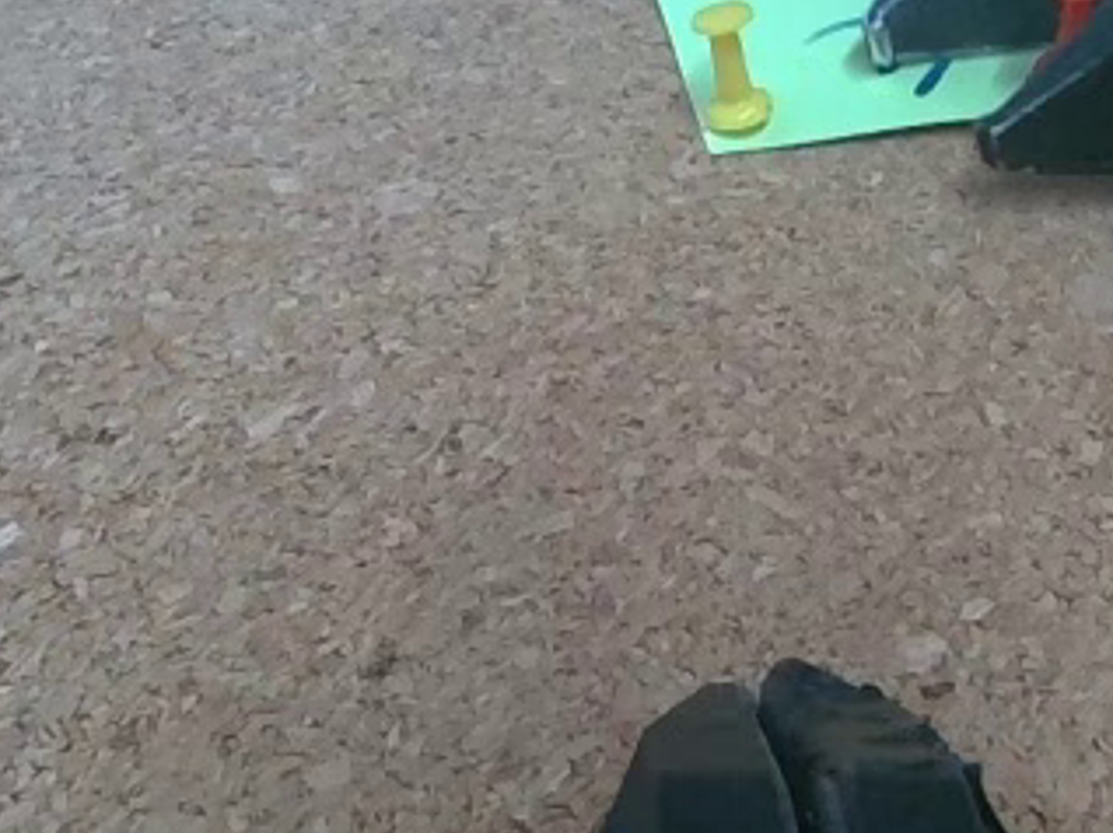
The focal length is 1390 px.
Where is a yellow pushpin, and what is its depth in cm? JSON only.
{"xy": [736, 110], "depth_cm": 15.4}
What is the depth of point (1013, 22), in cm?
16.4
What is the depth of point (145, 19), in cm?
16.4
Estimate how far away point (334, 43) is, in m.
0.162
